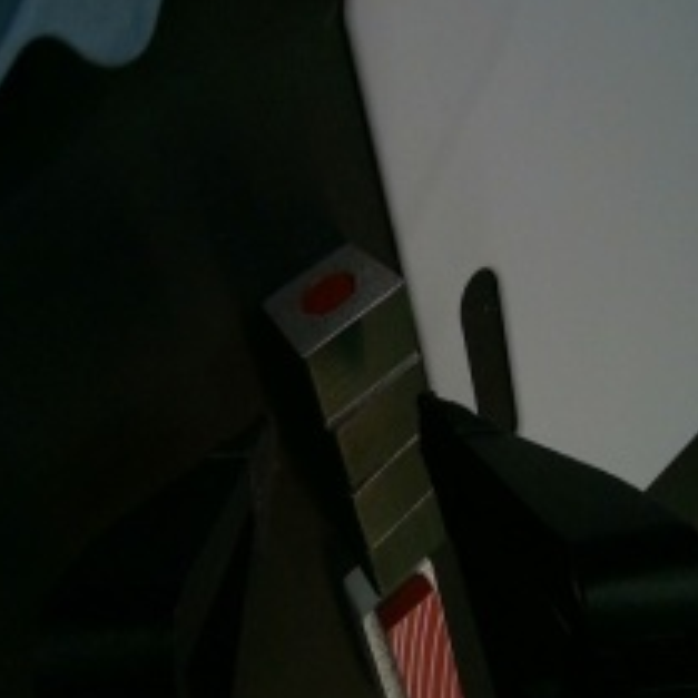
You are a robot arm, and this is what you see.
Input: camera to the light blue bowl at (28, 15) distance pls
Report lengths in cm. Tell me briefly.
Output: I'd say 9.8 centimeters.
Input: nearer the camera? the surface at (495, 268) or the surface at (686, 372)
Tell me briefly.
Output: It's the surface at (495, 268).
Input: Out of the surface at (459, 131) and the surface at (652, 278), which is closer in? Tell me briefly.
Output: That's the surface at (459, 131).
